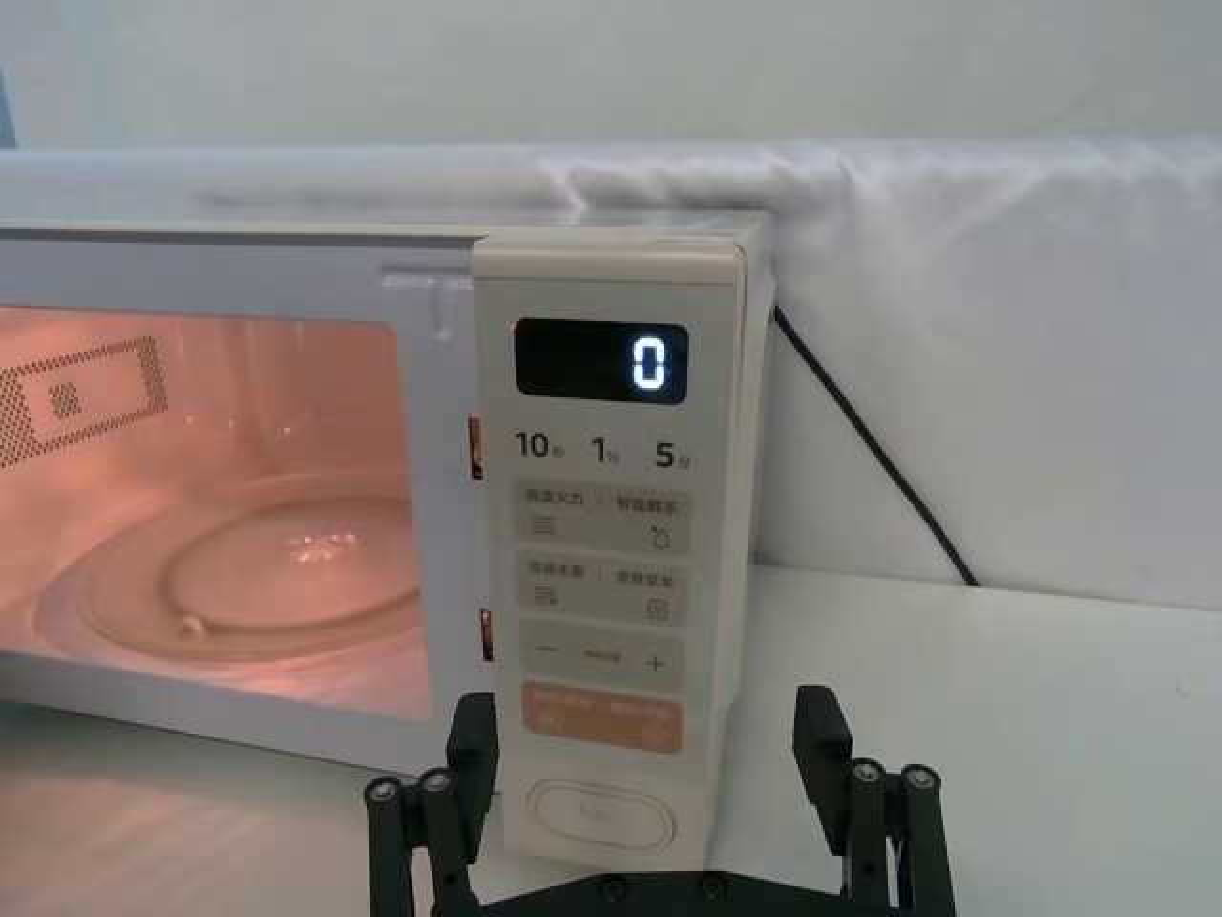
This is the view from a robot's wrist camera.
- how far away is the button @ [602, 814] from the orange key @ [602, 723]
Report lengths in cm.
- 4.3 cm
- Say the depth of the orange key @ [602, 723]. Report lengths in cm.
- 26.8 cm
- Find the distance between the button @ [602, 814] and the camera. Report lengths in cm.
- 28.4 cm
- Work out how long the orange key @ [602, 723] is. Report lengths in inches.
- 2.3 in
